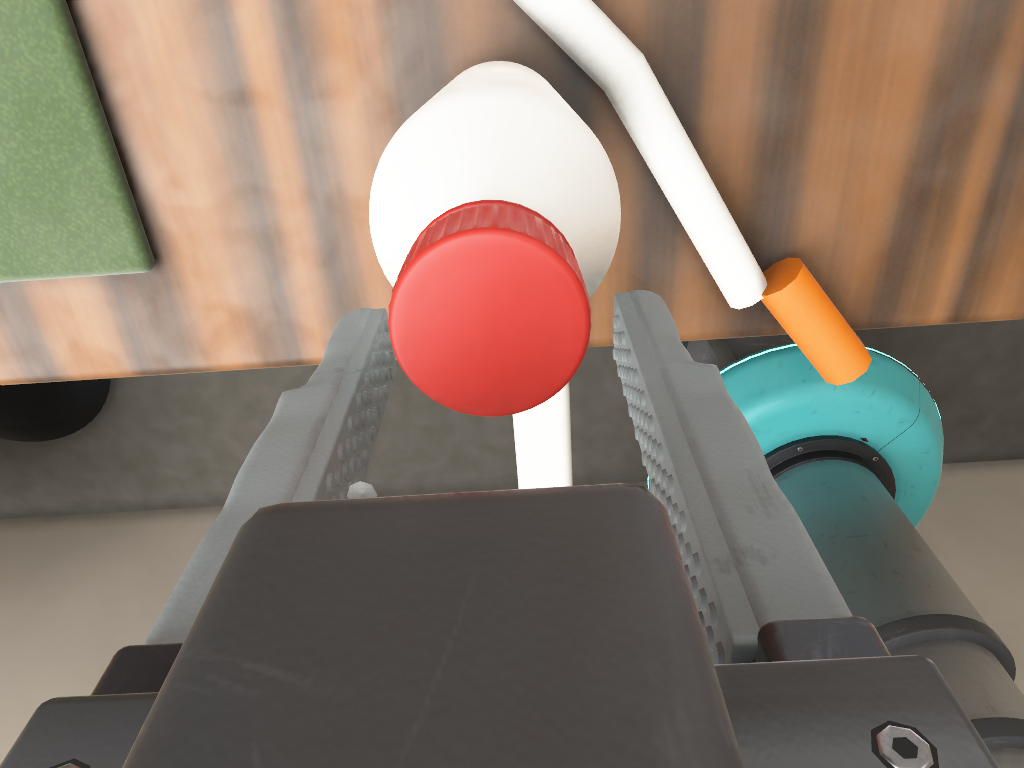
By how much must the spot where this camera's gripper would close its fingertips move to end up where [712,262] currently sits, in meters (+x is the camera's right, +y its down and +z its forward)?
(0.092, -0.042, 0.143)

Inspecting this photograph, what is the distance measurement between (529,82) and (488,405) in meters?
0.105

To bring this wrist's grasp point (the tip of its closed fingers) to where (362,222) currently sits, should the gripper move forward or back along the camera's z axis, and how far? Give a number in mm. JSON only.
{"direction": "forward", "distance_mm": 150}

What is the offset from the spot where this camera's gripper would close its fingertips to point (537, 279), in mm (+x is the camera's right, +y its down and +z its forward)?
(6, -2, -70)

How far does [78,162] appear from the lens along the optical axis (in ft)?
0.968

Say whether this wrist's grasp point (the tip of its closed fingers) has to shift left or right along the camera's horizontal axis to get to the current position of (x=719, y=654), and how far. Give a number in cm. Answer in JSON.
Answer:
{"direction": "right", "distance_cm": 2.6}

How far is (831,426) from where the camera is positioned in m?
0.786

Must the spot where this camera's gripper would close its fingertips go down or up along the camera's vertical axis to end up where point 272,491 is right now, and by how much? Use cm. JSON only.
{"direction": "down", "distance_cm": 2.9}

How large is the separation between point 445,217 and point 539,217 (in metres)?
0.015

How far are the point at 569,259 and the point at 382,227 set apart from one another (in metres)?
0.058

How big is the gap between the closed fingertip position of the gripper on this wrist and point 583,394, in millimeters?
1066

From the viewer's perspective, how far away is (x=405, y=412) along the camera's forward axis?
4.077 ft

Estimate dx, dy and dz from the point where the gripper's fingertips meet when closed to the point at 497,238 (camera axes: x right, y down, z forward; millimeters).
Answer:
(0, -7, -73)

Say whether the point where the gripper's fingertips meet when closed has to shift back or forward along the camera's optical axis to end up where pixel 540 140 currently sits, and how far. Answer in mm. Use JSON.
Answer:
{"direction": "back", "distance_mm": 32}

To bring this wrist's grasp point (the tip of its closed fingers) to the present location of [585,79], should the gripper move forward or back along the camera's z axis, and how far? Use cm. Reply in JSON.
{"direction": "forward", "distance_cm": 12.1}

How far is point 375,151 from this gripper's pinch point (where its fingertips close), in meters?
0.171

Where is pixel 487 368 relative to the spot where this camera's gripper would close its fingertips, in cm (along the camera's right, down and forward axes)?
(-0.1, 1.0, -6.4)

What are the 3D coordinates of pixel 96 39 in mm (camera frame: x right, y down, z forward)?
(-168, -139, 281)

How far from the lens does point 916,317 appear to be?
0.344 meters

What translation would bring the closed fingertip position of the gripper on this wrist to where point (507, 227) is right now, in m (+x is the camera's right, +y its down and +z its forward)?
(0.002, -0.009, -0.072)
